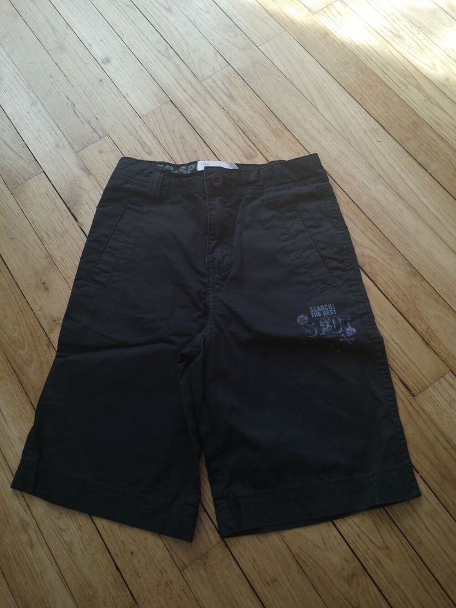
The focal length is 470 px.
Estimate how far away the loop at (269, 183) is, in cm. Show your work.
Edge pixels: (270, 162), (267, 203)
True span ≈ 5.8 cm
Apparent span = √((270 - 267)² + (203 - 162)²) = 41 px
Depth = focal length × true span / apparent span = 470 × 5.8 / 41 = 66.5 cm
